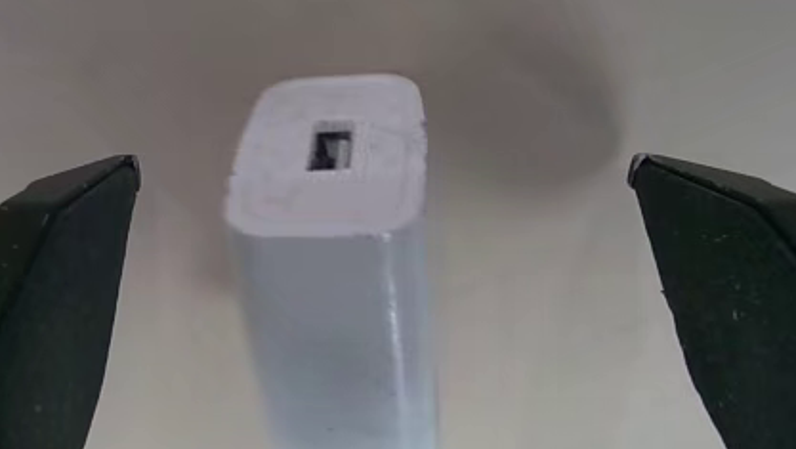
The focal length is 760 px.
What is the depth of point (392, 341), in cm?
8.6
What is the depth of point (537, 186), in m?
0.109
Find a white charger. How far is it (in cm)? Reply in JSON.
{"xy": [323, 213], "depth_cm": 8.2}
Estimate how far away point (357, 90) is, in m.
0.096
